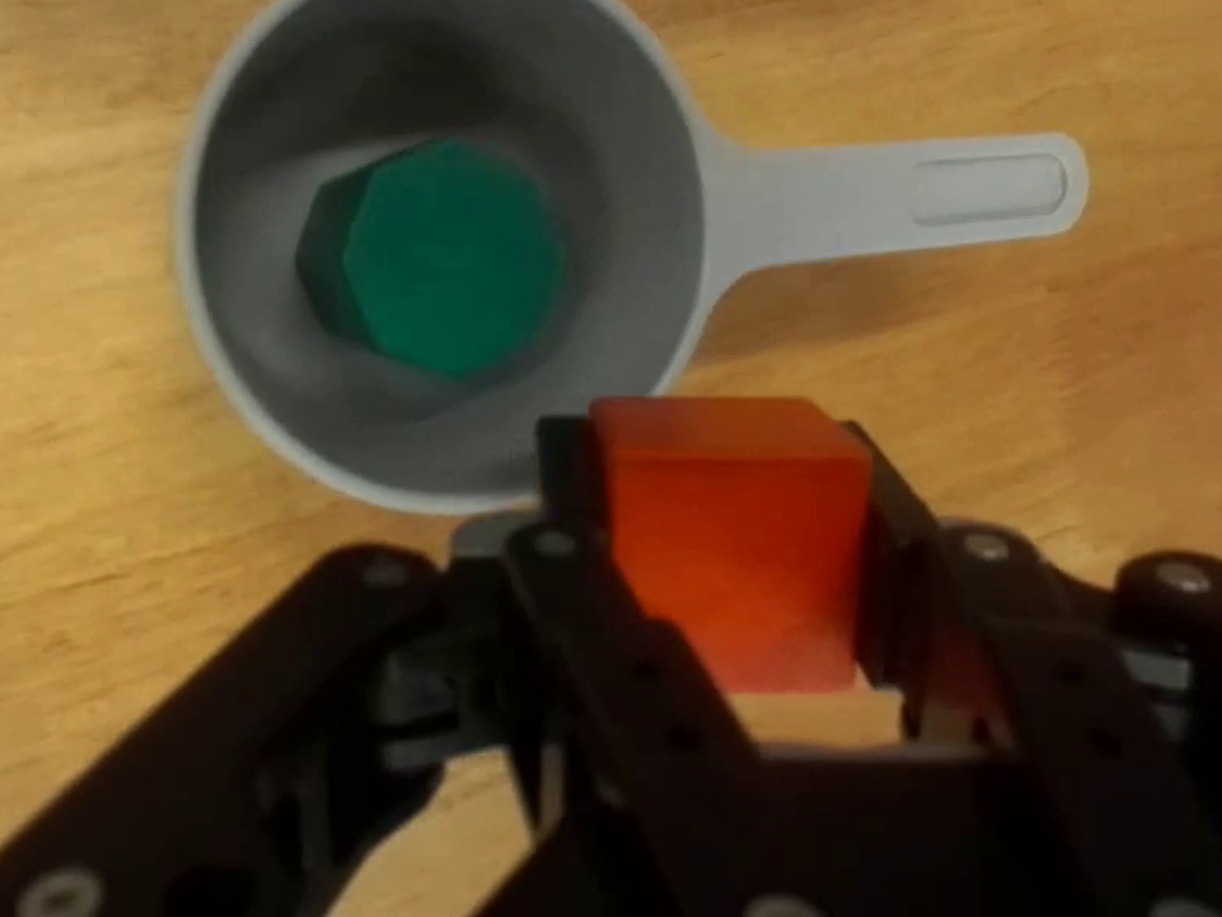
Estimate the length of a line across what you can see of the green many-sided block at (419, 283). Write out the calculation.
Physical size ~ 3.7 cm
Edge pixels: (387, 357), (480, 148)
Apparent size = sqrt((480 - 387)**2 + (357 - 148)**2) = 229 px
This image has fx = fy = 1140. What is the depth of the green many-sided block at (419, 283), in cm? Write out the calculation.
Depth = focal length * physical size / apparent size = 1140 * 3.7 / 229 = 18.4 cm
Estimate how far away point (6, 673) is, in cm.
21.2
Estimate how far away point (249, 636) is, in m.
0.109
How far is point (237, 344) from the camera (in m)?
0.213
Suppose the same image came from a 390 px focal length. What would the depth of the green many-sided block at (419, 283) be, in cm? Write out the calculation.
Depth = focal length * physical size / apparent size = 390 * 3.7 / 229 = 6.3 cm
